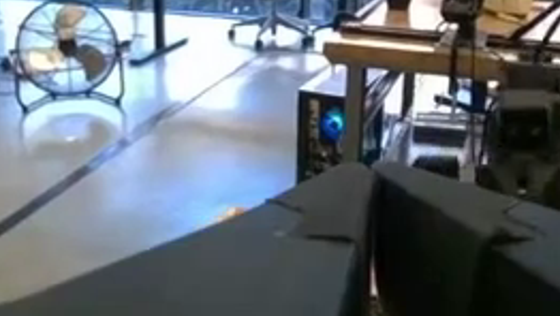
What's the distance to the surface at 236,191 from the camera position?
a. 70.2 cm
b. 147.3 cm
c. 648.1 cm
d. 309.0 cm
d. 309.0 cm

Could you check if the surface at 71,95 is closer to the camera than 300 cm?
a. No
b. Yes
a. No

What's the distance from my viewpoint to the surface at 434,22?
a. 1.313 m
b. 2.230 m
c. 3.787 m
b. 2.230 m

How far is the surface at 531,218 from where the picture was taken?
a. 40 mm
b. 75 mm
b. 75 mm

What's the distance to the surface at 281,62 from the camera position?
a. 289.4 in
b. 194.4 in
b. 194.4 in

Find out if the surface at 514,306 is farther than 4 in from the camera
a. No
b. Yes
a. No

